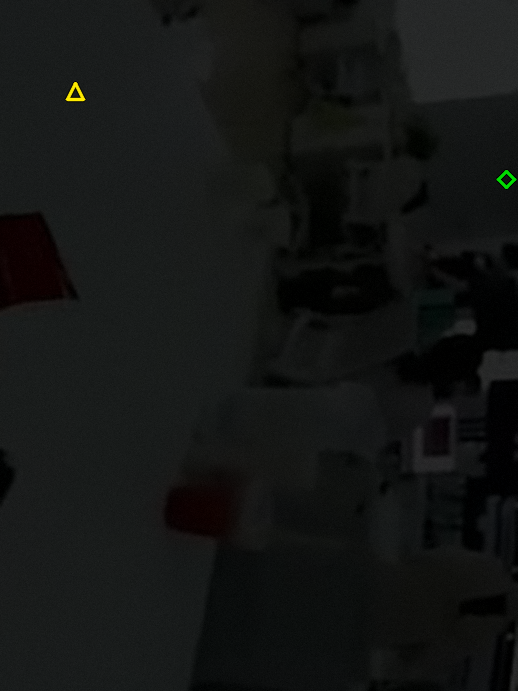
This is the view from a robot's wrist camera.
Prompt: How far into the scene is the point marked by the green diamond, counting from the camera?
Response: approximately 228.7 inches

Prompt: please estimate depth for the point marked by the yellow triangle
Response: approximately 21.3 inches

